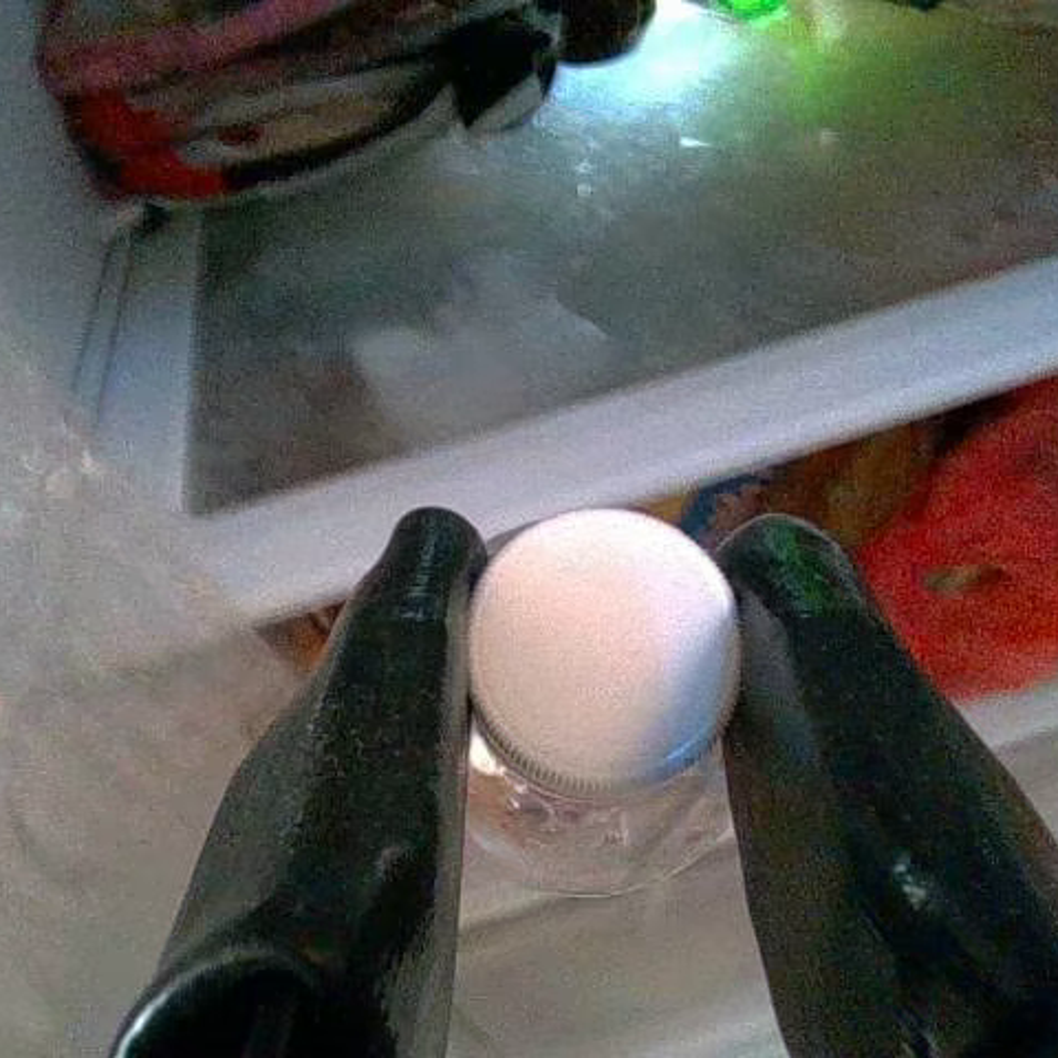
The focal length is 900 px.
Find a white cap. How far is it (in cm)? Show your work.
Location: (602, 622)
Edges: (603, 510), (603, 794)
Span in pixels = 794 - 510 = 284 px
True span: about 2.8 cm
Depth = focal length * true span / span in pixels = 900 * 2.8 / 284 = 8.9 cm
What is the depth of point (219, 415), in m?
0.289
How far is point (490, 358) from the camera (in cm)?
31.1
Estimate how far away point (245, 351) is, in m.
0.315
